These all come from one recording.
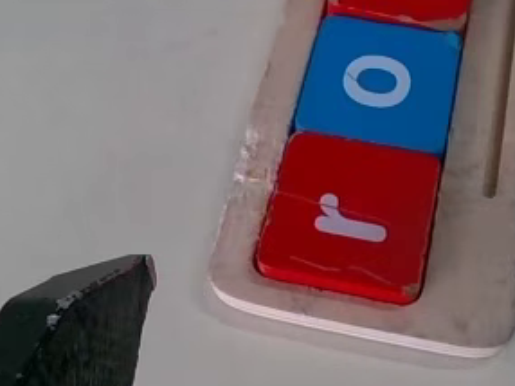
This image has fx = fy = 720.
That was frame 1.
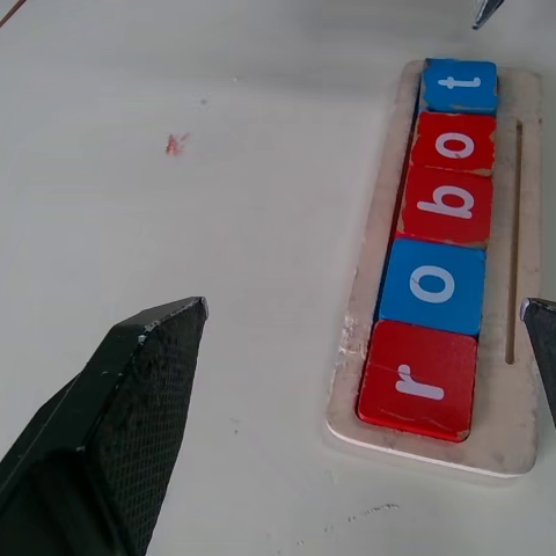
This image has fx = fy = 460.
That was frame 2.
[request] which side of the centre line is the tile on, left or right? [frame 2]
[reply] Right
